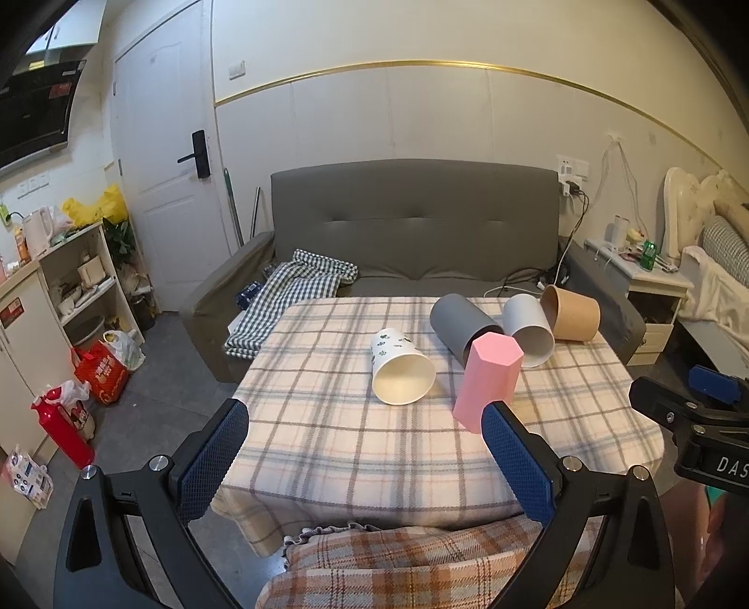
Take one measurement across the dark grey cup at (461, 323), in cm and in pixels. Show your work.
True size ≈ 6.9 cm
Opposite edges: (441, 341), (480, 308)
Size in pixels = √((480 - 441)² + (341 - 308)²) = 51 px
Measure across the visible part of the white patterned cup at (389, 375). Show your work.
True size ≈ 6.9 cm
Opposite edges: (373, 392), (416, 348)
Size in pixels = √((416 - 373)² + (392 - 348)²) = 62 px
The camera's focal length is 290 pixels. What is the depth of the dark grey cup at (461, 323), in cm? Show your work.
Distance = focal length · true size / size in pixels = 290 · 6.9 / 51 = 39.2 cm
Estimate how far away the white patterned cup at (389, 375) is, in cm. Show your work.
Distance = focal length · true size / size in pixels = 290 · 6.9 / 62 = 32.3 cm
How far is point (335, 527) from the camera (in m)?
0.24
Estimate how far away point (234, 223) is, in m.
1.17
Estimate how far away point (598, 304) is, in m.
0.67
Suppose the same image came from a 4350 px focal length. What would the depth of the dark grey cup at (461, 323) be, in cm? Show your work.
Distance = focal length · true size / size in pixels = 4350 · 6.9 / 51 = 588.5 cm
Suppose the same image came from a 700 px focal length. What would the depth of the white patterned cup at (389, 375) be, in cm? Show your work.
Distance = focal length · true size / size in pixels = 700 · 6.9 / 62 = 77.9 cm
